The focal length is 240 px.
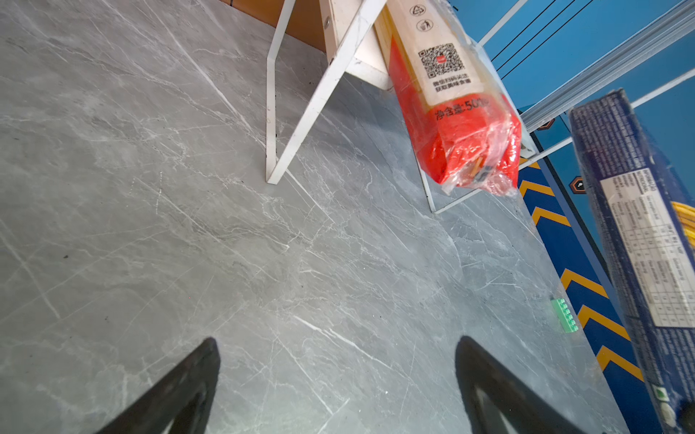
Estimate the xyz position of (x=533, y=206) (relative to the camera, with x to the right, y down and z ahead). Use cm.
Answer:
(55.6, -1.7, 69.4)

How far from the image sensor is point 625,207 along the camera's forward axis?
17.4cm

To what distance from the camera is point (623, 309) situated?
0.18 meters

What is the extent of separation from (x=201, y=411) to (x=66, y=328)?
0.521ft

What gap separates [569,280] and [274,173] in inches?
30.10

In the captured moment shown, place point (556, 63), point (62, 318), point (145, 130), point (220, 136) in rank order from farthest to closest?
point (556, 63)
point (220, 136)
point (145, 130)
point (62, 318)

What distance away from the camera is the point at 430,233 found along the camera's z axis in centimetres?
39.5

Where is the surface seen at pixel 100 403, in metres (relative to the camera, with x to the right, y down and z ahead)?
(-0.154, 0.115, 0.157)

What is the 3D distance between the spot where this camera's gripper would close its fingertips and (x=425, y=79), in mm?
153

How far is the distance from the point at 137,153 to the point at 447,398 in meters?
0.41

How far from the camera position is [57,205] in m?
0.18

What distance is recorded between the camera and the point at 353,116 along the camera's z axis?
41.5 cm

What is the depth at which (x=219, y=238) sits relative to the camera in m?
0.23

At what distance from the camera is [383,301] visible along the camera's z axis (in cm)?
29.6

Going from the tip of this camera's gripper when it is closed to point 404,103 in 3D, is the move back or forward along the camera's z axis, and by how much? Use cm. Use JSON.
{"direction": "forward", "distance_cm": 7.5}

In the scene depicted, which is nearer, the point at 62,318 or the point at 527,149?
the point at 62,318

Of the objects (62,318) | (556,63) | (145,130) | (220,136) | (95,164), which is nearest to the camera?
(62,318)

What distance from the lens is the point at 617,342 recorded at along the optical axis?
535mm

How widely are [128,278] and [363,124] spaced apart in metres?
0.36

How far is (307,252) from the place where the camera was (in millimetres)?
271

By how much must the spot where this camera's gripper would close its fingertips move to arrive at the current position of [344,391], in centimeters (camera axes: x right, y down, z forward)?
(0.6, 10.9, 14.0)

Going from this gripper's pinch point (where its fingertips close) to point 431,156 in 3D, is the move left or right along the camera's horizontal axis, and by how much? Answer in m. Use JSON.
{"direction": "right", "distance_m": 0.057}

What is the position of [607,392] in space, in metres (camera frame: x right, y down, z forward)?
(0.536, 0.334, 0.485)

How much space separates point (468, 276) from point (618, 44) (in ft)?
2.12

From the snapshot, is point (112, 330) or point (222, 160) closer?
point (112, 330)

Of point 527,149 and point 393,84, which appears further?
point 527,149

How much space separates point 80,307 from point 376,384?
0.841 ft
